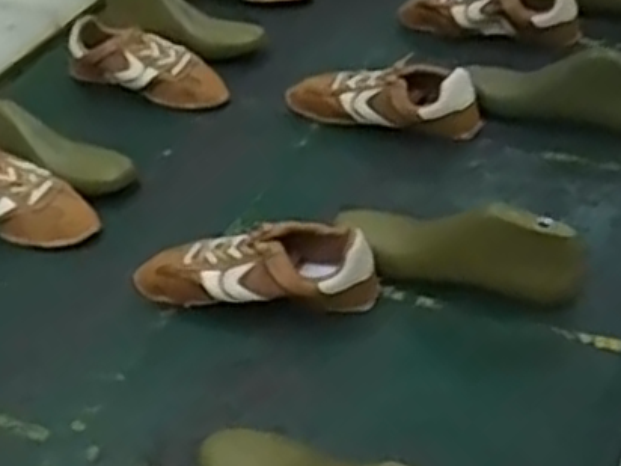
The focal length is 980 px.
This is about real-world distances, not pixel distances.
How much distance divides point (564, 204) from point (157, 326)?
0.433 m

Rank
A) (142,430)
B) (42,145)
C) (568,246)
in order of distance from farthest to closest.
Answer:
(42,145) → (568,246) → (142,430)

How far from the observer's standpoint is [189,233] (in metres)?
1.056

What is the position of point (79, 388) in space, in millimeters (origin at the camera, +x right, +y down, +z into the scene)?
(-205, 138, 852)

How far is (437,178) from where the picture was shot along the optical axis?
1.075 meters

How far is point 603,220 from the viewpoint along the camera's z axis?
1.008 meters

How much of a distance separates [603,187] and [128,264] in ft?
1.646

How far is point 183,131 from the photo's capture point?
1172 millimetres

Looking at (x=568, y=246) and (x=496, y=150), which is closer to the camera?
(x=568, y=246)

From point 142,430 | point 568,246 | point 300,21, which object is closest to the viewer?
point 142,430

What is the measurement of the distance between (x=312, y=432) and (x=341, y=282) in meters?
0.146

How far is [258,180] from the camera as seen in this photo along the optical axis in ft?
3.638

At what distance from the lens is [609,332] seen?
0.890m

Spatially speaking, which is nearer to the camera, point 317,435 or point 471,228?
point 317,435

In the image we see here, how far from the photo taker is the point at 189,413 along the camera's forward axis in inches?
31.79

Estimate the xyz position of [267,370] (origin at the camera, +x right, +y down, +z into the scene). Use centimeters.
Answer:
(-3.7, 11.8, 83.2)

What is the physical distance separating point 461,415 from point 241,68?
2.081 feet

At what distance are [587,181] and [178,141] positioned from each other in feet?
1.522

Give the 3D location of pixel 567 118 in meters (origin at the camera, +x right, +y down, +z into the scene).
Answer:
(0.292, -0.130, 1.135)

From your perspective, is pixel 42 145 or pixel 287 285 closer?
pixel 287 285

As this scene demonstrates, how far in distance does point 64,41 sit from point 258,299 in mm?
576

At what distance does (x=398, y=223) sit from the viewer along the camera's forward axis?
37.04 inches

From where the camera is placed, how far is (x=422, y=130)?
1123 mm
